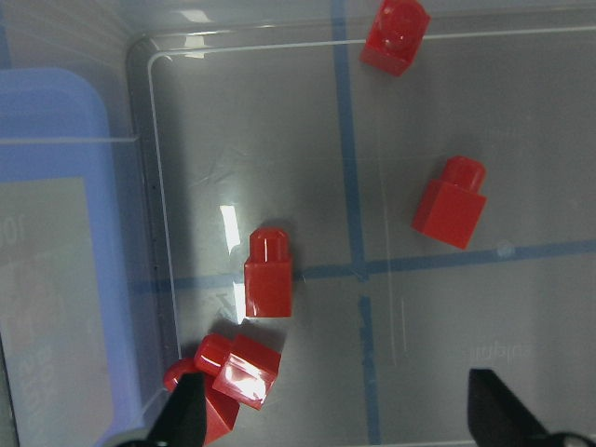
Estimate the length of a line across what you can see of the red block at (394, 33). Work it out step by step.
Real size ≈ 3.0 cm
Endpoints: (373, 24), (419, 44)
Size in the image = √((419 - 373)² + (44 - 24)²) = 50 px
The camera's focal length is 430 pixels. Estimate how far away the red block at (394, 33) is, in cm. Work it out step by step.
Distance = focal length · real size / size in the image = 430 · 3.0 / 50 = 25.8 cm
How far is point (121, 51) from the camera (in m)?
0.294
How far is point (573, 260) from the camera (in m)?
0.317
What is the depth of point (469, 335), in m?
0.327
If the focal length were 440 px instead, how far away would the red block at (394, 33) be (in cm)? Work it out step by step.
Distance = focal length · real size / size in the image = 440 · 3.0 / 50 = 26.4 cm
